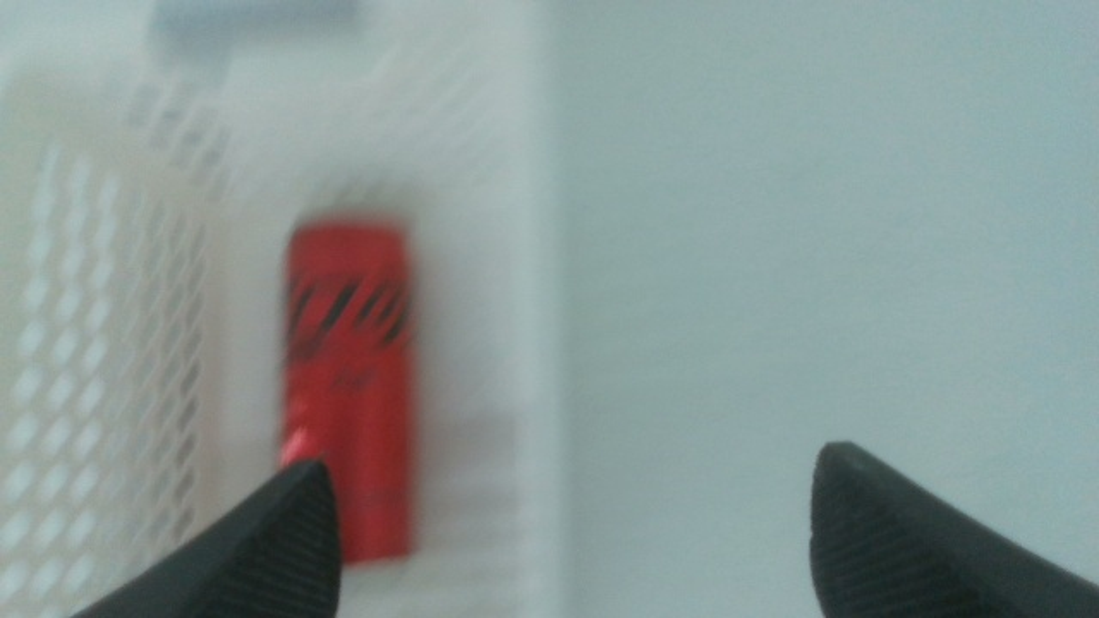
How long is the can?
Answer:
12.7 cm.
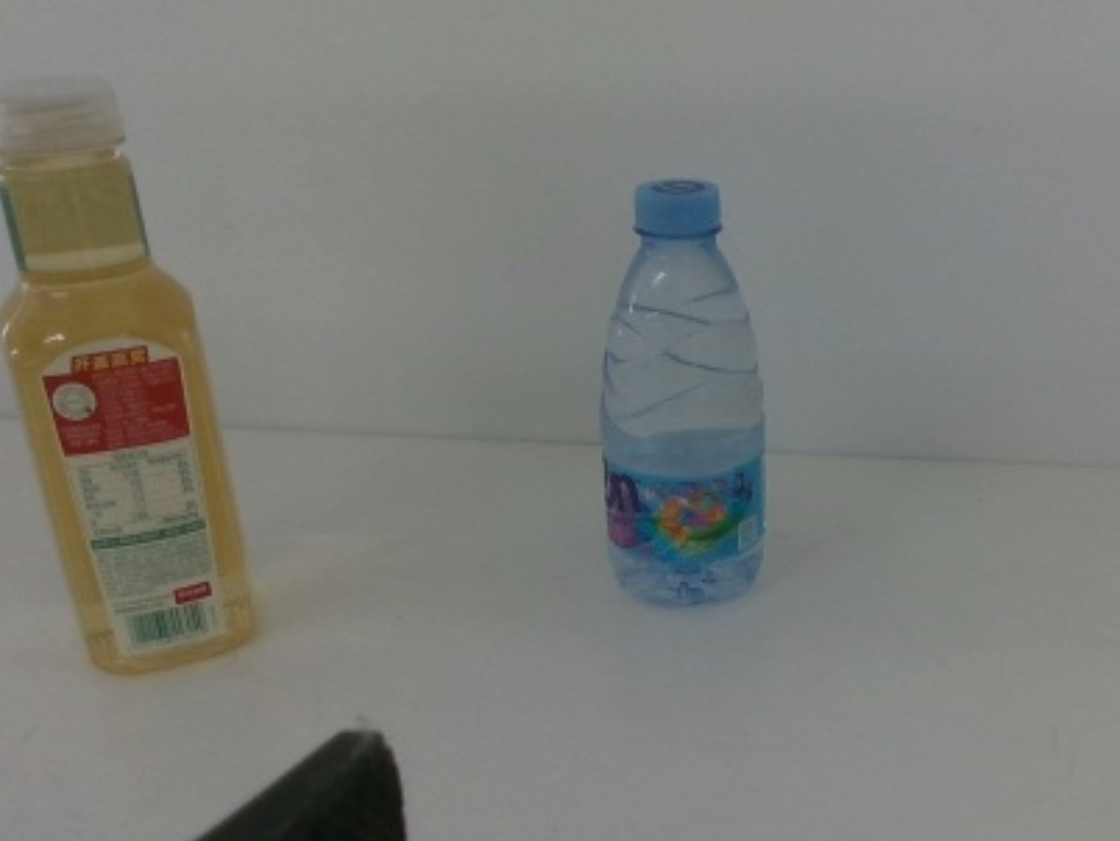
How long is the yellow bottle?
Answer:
20.3 cm.
